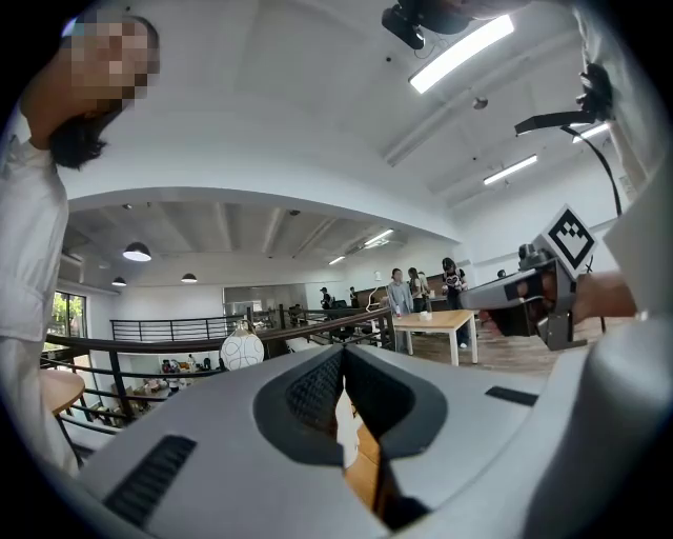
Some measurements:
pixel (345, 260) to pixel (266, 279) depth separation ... 3.0 feet
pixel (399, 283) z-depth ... 9.9 feet
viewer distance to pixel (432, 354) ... 7.7 feet
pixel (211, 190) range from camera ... 3.5 feet
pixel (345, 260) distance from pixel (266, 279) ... 10.9 feet
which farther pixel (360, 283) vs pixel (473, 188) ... pixel (360, 283)
